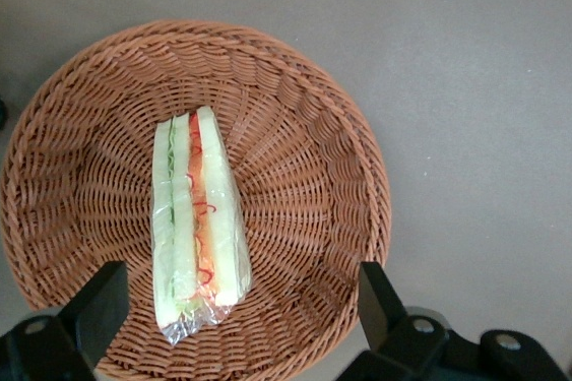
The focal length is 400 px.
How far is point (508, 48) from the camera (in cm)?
32.5
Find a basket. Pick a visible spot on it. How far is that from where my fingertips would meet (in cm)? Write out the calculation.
Where the fingertips would meet: at (246, 268), depth ≈ 16.3 cm
Basket: at (304, 151), depth ≈ 32.2 cm
Forward = object depth − fingertip depth = 32.2 − 16.3 = 15.9 cm
Right of the fingertips ≈ 3.5 cm
Down from the fingertips ≈ -4.5 cm
Total distance = √(forward² + right² + down²) = √(15.9² + 3.5² + (-4.5)²) = 16.9 cm
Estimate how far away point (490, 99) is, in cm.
33.1
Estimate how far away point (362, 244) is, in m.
0.298
